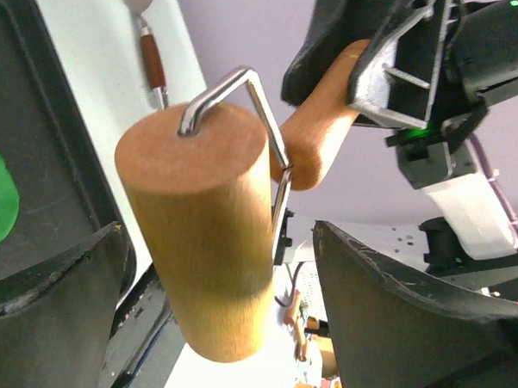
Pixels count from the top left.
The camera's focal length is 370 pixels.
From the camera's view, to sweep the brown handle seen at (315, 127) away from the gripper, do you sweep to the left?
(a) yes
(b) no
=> b
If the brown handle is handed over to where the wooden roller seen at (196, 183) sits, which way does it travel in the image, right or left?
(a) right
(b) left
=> b
